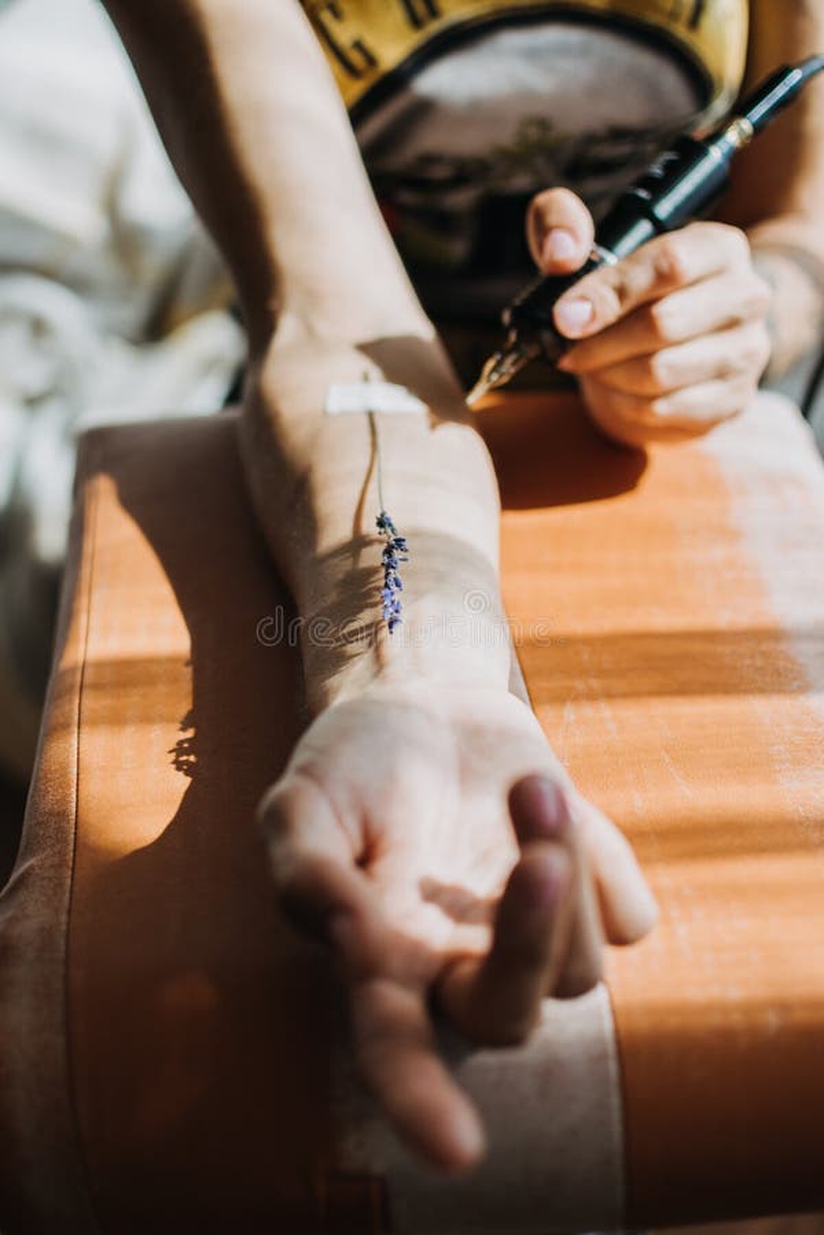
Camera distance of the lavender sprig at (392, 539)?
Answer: 524 millimetres
